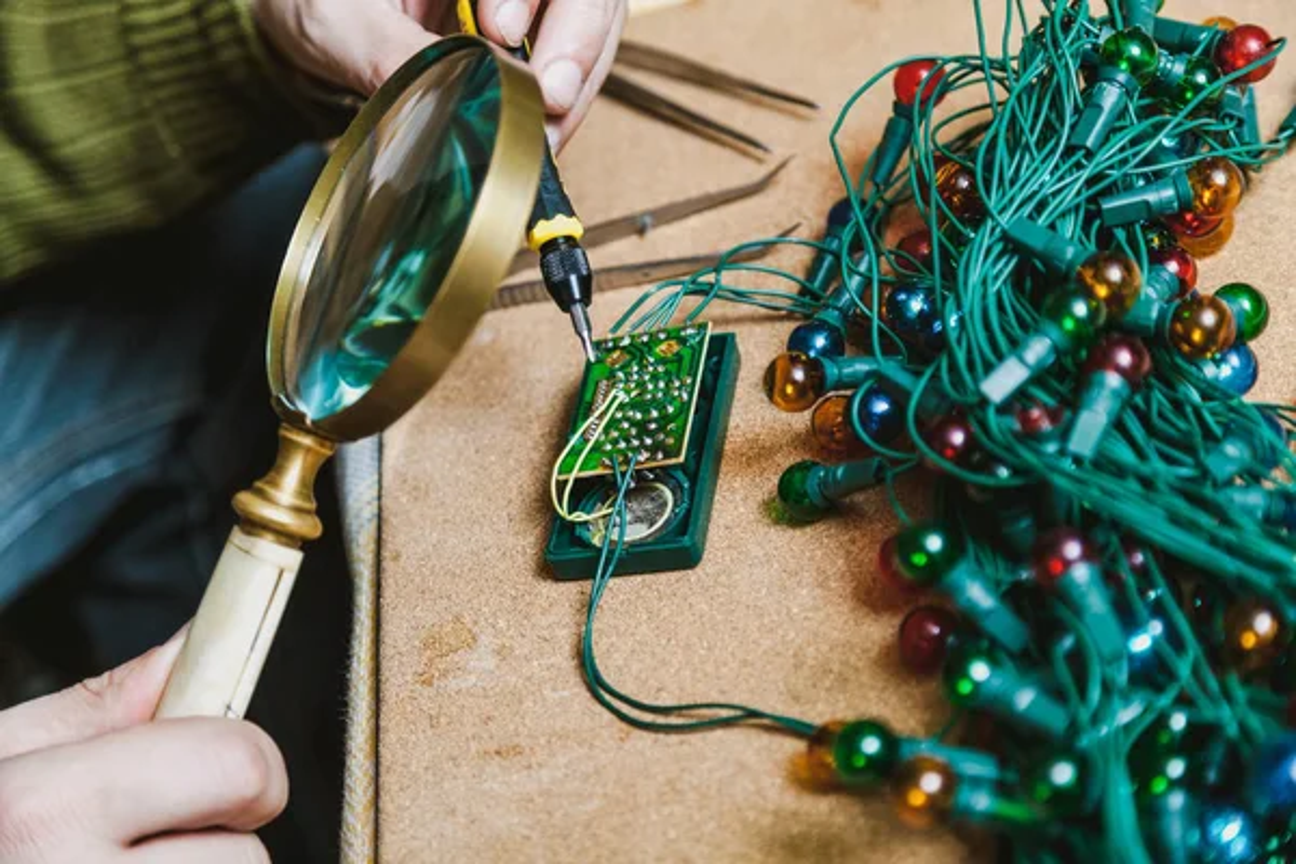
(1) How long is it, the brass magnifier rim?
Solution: I'd guess 3.5 inches.
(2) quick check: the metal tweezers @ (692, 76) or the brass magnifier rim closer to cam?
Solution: The brass magnifier rim, by the look of it.
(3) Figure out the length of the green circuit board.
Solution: Somewhere around 2.0 inches.
